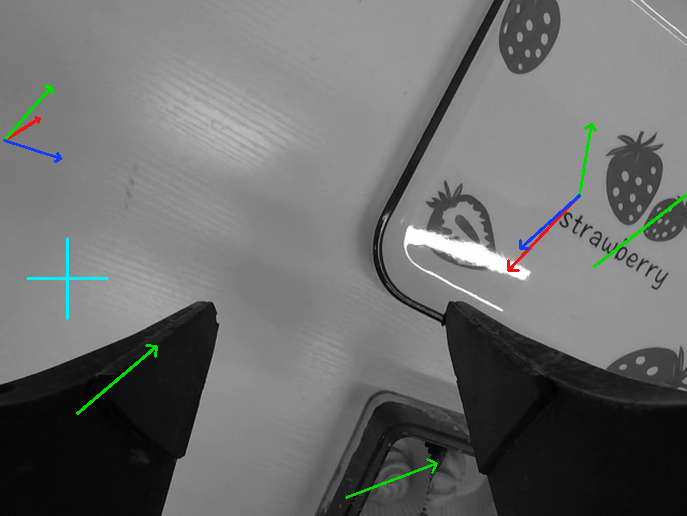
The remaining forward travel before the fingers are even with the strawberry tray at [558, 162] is 6.0 inches.
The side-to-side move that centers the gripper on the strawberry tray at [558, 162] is 6.0 inches to the right.
